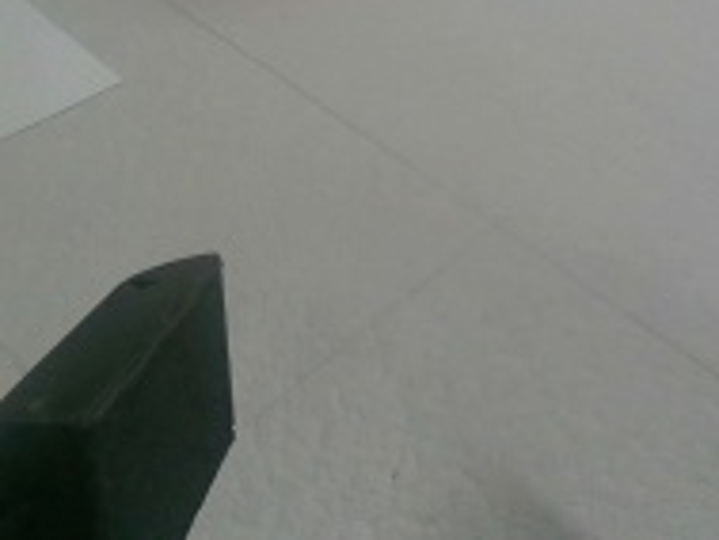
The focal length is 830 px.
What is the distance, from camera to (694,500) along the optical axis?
137 mm

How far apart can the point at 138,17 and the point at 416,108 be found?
8.5 cm

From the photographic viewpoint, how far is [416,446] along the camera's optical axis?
0.479 ft

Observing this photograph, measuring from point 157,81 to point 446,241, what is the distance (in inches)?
3.54

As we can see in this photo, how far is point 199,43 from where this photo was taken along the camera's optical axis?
8.90 inches

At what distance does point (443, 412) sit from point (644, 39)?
134 mm

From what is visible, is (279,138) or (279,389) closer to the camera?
(279,389)

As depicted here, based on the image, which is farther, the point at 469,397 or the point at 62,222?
the point at 62,222

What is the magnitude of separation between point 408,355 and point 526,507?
37mm

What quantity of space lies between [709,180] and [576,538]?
0.317 ft

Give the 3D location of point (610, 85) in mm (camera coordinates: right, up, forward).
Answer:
(66, 48, 211)

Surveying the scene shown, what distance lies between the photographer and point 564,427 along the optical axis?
0.484 feet

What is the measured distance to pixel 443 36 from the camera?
227 mm

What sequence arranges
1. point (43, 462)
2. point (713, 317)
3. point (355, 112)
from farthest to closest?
1. point (355, 112)
2. point (713, 317)
3. point (43, 462)

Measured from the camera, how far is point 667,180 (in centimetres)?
18.8

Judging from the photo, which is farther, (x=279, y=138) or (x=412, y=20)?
(x=412, y=20)

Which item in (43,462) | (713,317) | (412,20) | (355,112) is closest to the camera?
(43,462)

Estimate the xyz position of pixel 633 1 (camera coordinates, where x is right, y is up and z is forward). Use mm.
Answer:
(81, 79, 237)

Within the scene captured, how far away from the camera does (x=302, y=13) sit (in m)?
0.23

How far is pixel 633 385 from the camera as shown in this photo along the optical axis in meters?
0.15

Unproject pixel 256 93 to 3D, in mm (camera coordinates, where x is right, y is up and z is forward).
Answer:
(-25, 45, 212)

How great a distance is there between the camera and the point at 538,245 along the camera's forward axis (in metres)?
0.18

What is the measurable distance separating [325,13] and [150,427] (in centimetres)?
18.1
